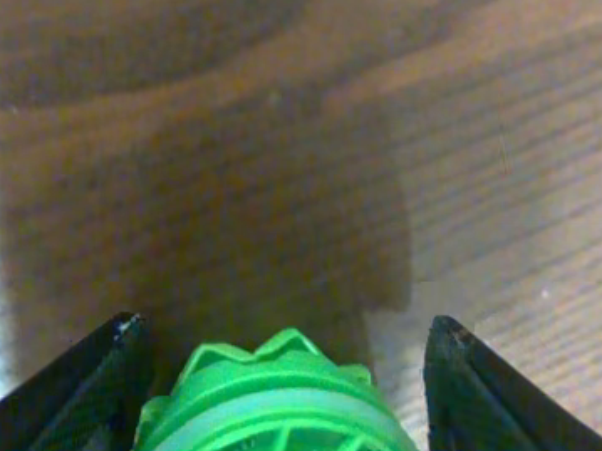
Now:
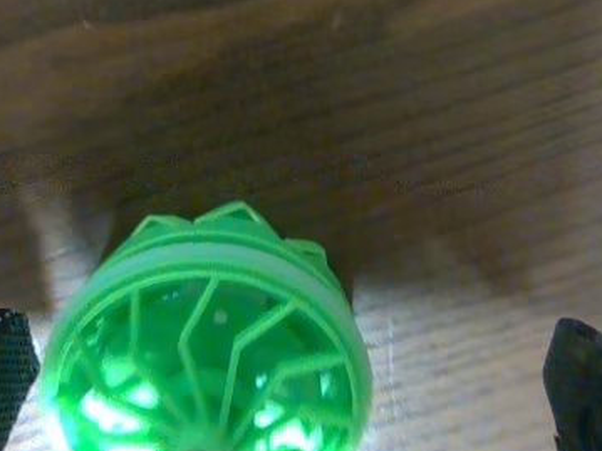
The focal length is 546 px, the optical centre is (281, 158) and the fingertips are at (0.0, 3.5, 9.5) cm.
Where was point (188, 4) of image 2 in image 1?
[122, 86]
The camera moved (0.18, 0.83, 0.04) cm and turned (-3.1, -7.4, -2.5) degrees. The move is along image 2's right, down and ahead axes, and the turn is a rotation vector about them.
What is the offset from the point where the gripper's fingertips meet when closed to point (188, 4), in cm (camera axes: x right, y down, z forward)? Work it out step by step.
Same point in image 1: (122, 86)
Lens distortion: small
Without the rotation = (122, 86) rotated by (3.1, 7.4, 2.5) degrees = (199, 53)
Shift in y = 53 - 4 = 49 px
Pixels from centre = 53 - 158 = -105 px
Depth = (focal length × move down - pixels from centre × move ahead) / shift = (546 × 0.83 - (-105) × 0.04) / 49 = (453.18 - (-4.2)) / 49 = 457.38 / 49 = 9.3 cm
Right of the camera = (x - centre x) × depth / focal length = (188 - 281) × 9.3 / 546 = -1.6 cm
Down from the camera = (y - centre y) × depth / focal length = (4 - 158) × 9.3 / 546 = -2.6 cm
From the fingertips = (right, down, depth) - fingertips = (-1.6, -2.6, 9.3) - (0.0, 3.5, 9.5) = (-1.6, -6.1, -0.2) cm
Between the fingers? no
